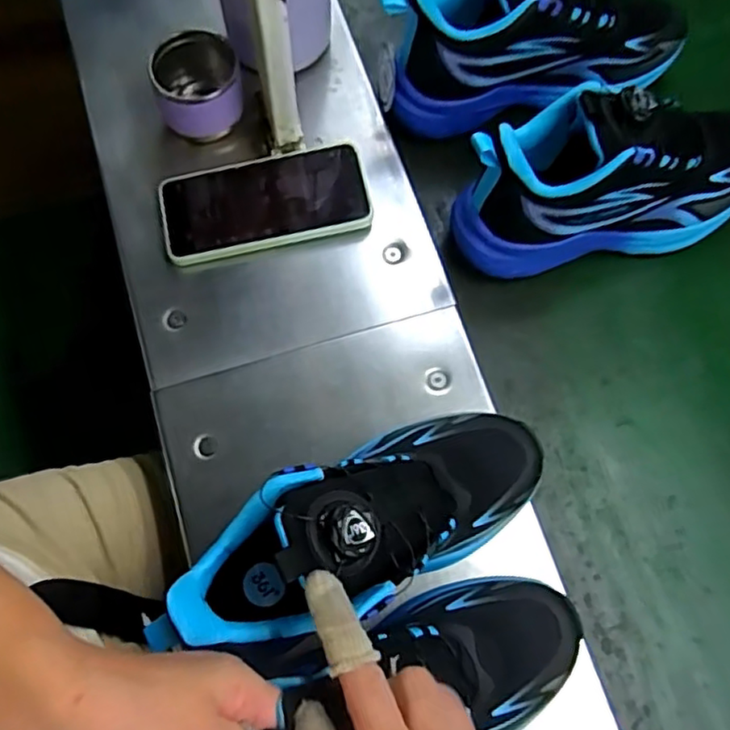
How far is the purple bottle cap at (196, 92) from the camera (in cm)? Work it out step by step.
Edge pixels: (196, 29), (196, 142)
True size ≈ 9.1 cm
Size in the image = 142 − 29 = 113 px
Focal length ≈ 640 px
Distance from the camera = focal length × true size / size in the image = 640 × 9.1 / 113 = 51.5 cm
